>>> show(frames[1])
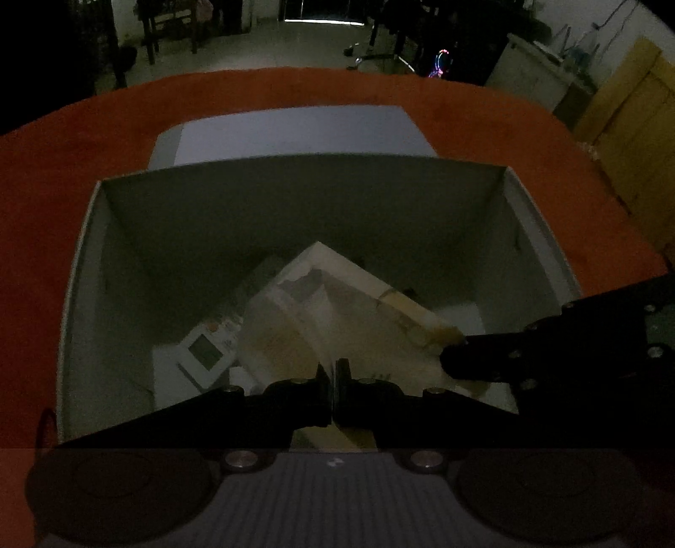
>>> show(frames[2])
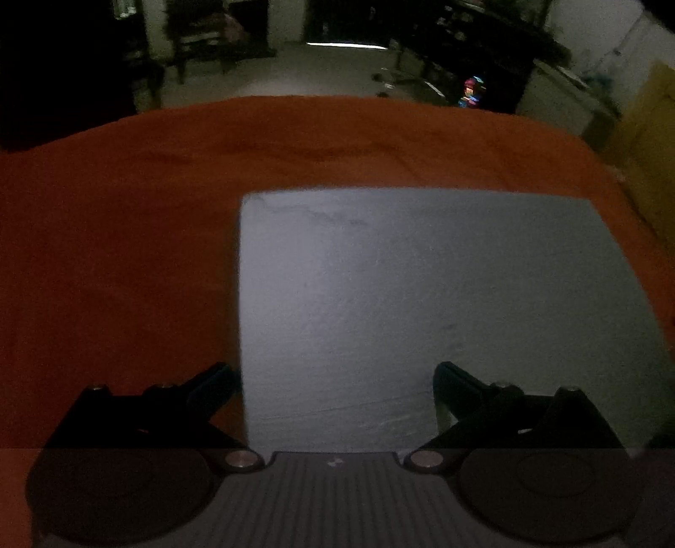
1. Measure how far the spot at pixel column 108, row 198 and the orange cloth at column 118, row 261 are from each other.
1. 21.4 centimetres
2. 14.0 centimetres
2
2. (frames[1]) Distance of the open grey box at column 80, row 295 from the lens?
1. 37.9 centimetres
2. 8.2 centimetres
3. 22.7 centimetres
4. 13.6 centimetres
4
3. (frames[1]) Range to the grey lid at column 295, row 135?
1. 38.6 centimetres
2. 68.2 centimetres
1
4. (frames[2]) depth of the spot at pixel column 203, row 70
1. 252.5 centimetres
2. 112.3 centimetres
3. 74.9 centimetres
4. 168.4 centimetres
4
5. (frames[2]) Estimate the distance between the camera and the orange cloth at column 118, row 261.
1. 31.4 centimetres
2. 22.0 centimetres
1
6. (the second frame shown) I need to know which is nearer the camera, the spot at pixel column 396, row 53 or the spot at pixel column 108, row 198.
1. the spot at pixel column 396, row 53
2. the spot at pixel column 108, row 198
2
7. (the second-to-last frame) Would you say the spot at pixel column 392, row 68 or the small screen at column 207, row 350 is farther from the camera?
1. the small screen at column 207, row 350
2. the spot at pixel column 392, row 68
2
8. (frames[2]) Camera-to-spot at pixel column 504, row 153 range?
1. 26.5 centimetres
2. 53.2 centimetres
2
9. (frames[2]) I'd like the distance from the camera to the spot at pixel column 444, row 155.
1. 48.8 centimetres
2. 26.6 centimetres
1
